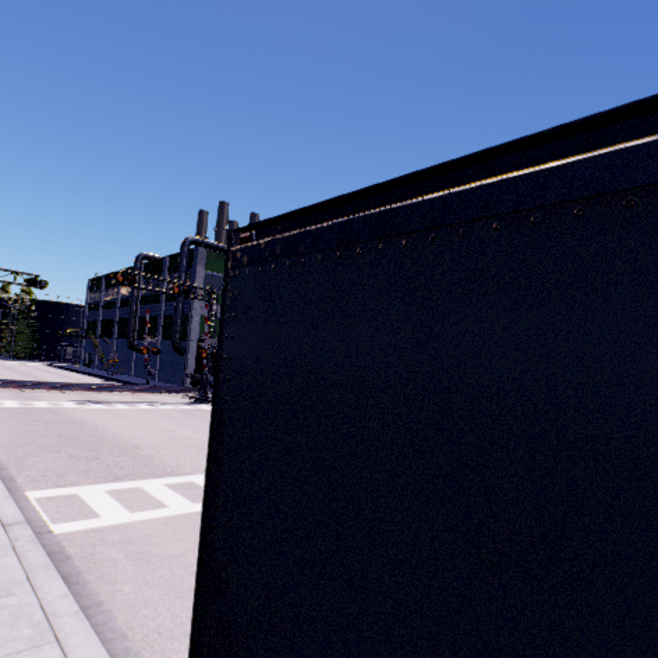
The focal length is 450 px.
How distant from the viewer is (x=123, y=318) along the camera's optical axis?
210 feet

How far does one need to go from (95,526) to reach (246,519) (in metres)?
7.63

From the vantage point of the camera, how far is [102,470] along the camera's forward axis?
12.1 m

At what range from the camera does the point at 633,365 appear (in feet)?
3.62

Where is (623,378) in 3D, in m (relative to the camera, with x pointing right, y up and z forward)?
(0.75, -0.13, 1.12)

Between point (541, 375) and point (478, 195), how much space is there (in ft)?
2.04

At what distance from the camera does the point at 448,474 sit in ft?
4.70

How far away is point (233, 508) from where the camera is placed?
233cm

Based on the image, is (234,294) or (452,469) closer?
(452,469)

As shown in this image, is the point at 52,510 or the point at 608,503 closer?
the point at 608,503

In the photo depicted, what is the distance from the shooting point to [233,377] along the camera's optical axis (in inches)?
98.0

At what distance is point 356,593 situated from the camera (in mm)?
1639

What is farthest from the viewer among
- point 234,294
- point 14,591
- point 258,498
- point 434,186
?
point 14,591

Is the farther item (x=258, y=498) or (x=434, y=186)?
(x=258, y=498)

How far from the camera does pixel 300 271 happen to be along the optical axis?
2163mm

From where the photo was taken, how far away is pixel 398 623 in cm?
148

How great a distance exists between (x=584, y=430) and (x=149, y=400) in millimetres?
34413

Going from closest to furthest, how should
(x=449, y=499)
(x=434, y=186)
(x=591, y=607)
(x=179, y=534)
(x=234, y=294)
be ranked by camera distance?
(x=591, y=607), (x=449, y=499), (x=434, y=186), (x=234, y=294), (x=179, y=534)

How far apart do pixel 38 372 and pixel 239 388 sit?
61.0 meters

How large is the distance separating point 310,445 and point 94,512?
8.98 metres

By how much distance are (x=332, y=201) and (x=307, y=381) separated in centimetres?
81

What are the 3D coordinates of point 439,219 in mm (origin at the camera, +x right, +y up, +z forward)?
(388, 376, 1596)

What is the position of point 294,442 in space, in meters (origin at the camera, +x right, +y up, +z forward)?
(-0.16, -0.53, 2.03)
